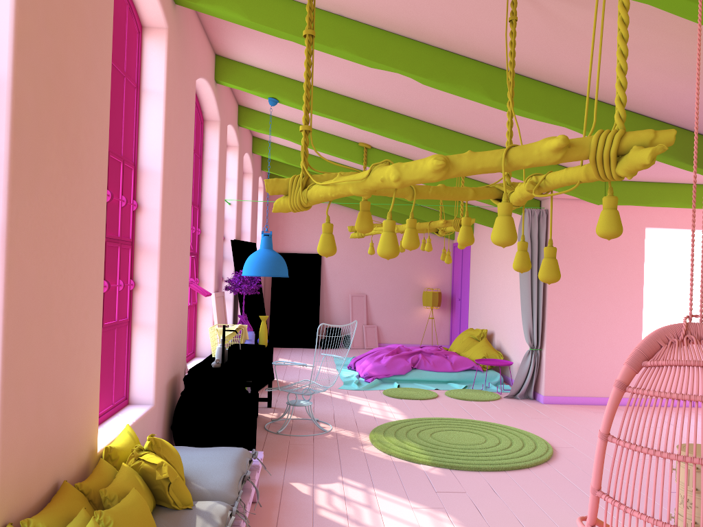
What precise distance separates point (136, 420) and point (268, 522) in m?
1.15

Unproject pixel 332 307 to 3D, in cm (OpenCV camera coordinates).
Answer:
(-45, 89, 1450)

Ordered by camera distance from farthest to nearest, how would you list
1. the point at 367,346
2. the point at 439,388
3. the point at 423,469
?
1. the point at 367,346
2. the point at 439,388
3. the point at 423,469

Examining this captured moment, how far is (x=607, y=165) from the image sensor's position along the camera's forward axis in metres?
2.28

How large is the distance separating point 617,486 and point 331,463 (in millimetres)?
2512

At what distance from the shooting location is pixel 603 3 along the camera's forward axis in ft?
7.92

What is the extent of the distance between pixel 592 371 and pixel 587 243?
5.99 feet

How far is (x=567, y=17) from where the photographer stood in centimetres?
381

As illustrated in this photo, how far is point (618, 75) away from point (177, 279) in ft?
13.0

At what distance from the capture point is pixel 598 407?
337 inches

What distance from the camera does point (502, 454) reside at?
19.4ft

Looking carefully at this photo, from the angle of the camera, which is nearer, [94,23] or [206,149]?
[94,23]

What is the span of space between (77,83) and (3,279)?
112 centimetres

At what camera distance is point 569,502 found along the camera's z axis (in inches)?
190

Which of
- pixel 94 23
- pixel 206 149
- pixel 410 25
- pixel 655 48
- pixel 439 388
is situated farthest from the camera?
pixel 439 388

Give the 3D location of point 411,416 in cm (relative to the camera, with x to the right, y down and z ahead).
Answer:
(75, 182, 757)

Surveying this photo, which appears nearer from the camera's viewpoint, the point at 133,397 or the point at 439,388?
the point at 133,397

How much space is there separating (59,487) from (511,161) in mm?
2539

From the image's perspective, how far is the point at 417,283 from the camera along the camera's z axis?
14.6 metres

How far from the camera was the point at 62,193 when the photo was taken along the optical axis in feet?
9.24

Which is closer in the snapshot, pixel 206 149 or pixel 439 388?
pixel 206 149

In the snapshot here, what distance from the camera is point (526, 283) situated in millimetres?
8747

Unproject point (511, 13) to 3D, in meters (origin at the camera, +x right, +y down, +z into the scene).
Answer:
(0.96, -1.53, 3.63)
